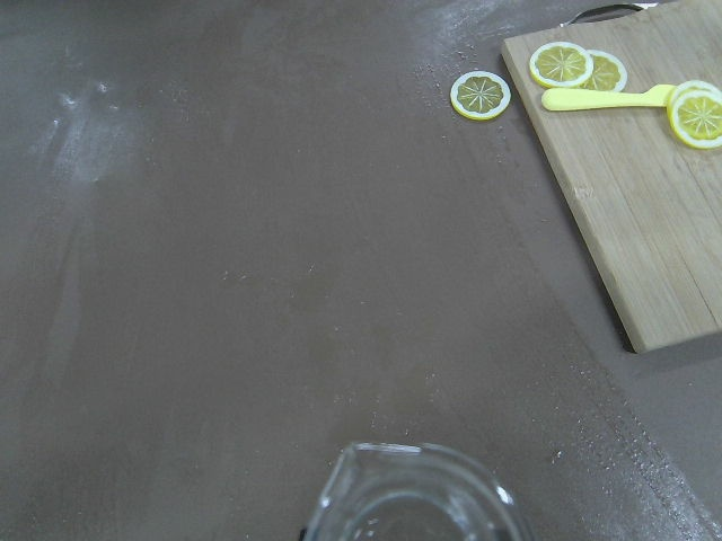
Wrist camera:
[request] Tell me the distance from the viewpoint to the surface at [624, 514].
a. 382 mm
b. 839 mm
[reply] a.
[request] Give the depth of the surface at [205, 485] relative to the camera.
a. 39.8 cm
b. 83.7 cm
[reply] a.
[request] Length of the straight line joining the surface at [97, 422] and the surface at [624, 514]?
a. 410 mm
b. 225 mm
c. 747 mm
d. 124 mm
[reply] a.
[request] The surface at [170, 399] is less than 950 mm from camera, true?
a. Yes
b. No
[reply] a.
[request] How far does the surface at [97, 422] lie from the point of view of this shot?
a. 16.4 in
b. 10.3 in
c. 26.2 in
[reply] a.
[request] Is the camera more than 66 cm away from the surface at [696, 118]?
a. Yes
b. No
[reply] b.
